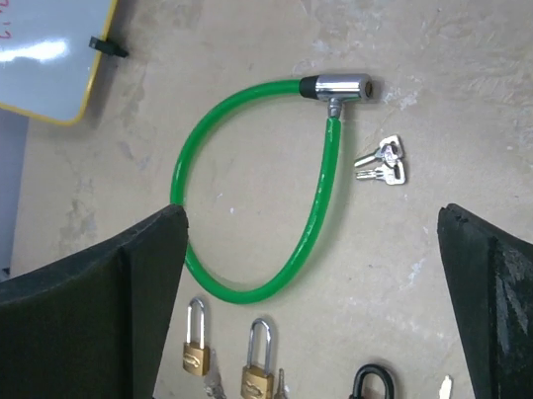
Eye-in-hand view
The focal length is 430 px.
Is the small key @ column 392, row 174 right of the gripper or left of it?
right
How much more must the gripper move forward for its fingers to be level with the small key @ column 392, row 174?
about 11.3 centimeters
